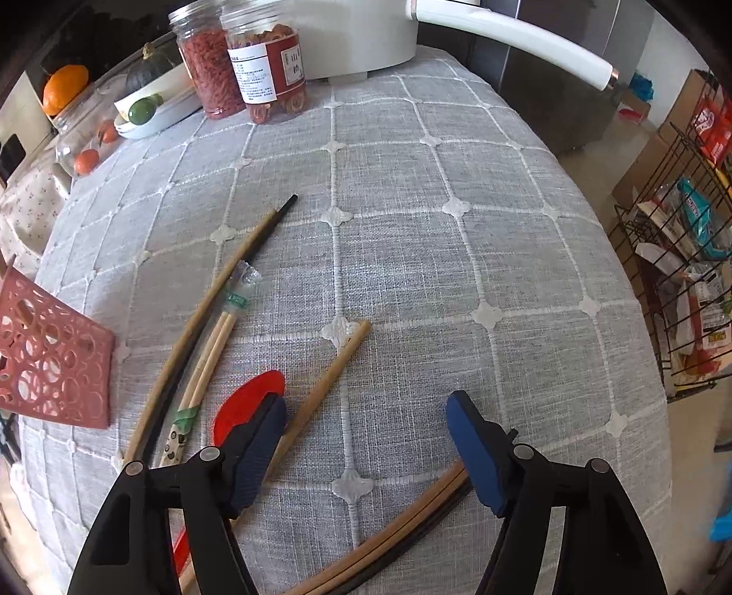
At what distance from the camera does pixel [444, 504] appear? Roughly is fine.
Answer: The depth is 93 millimetres.
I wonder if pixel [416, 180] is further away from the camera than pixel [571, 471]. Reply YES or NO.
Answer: YES
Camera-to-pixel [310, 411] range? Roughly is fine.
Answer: I'd say 115 millimetres.
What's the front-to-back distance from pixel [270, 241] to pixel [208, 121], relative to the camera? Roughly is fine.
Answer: It's 75 millimetres deeper.
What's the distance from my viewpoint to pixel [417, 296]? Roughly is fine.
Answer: Maybe 138 millimetres.
